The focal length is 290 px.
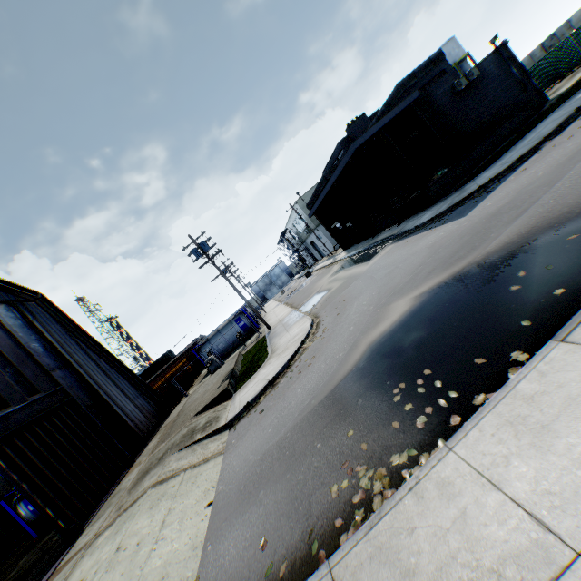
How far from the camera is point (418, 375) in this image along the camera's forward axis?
5234mm

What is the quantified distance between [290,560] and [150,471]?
870cm

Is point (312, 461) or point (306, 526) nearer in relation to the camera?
point (306, 526)

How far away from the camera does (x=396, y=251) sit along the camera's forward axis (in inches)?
601

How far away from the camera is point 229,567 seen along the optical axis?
4598mm

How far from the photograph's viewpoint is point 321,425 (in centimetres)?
616

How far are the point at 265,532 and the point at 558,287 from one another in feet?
19.9

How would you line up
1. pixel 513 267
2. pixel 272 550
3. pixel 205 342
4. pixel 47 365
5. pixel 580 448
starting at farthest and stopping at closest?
pixel 205 342, pixel 47 365, pixel 513 267, pixel 272 550, pixel 580 448

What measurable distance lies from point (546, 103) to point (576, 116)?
984cm

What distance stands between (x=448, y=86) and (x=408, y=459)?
23.1 m

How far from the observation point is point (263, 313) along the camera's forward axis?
4562 centimetres

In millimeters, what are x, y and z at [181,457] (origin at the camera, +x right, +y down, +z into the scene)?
(-3701, 5636, 9828)

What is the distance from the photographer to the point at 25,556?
1401cm

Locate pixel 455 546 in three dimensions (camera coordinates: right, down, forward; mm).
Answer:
(1430, 2226, 2521)

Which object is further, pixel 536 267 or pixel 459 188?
pixel 459 188

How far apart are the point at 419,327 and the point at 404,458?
11.1 ft

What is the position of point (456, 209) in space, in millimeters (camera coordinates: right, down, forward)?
(7704, -3778, 13508)

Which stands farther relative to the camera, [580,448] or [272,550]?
[272,550]

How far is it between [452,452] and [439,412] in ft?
3.11

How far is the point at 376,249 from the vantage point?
2048 centimetres

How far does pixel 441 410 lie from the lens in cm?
417

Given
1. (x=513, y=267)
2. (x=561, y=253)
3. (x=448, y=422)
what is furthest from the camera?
(x=513, y=267)

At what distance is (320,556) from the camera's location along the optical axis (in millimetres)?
3598
